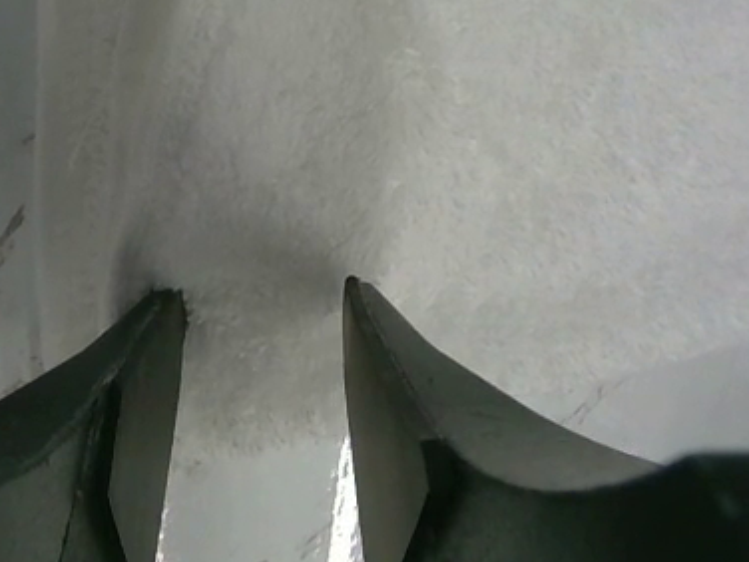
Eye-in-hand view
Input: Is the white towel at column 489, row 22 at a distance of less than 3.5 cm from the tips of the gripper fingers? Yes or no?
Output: no
